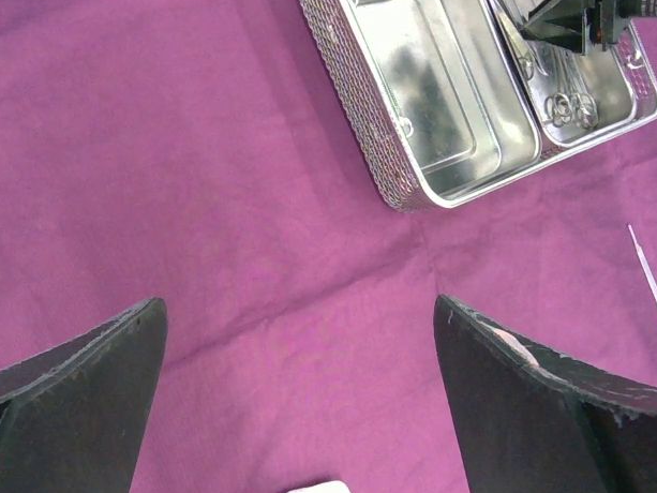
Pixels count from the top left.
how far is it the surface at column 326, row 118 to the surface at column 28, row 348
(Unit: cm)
It's about 29.2 cm.
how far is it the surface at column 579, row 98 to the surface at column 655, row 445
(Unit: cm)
It's about 58.1 cm.
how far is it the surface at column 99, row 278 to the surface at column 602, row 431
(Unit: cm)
It's about 31.8 cm.
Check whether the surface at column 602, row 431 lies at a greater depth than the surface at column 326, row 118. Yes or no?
No.
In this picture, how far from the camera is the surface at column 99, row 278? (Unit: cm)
31.5 cm or so.
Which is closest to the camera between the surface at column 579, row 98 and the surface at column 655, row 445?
Closer: the surface at column 655, row 445
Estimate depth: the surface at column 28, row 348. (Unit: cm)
Somewhere near 29.1 cm.
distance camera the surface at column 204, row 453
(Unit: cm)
Depth: 32.6 cm.
